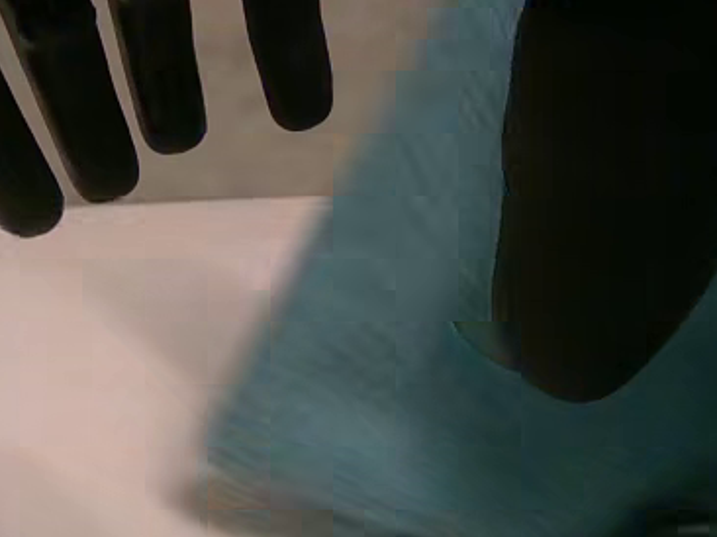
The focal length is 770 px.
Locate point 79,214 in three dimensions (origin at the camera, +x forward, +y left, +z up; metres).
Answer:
(0.691, 0.258, 0.050)

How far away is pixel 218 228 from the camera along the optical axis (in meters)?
0.74

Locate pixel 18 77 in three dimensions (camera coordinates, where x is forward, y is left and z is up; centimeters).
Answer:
(63.9, 29.3, 16.5)

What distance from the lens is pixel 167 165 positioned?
2.525 feet

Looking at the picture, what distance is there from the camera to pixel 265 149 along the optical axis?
0.85m

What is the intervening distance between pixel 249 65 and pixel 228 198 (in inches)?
5.58

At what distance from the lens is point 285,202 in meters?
0.87

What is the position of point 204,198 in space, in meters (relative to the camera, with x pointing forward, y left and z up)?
(0.810, 0.164, 0.074)

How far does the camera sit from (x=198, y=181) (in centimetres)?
80.1

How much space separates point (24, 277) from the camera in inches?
21.39

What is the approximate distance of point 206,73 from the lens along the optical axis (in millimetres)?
773

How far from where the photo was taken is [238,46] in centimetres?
78.9

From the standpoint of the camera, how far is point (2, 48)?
0.62m
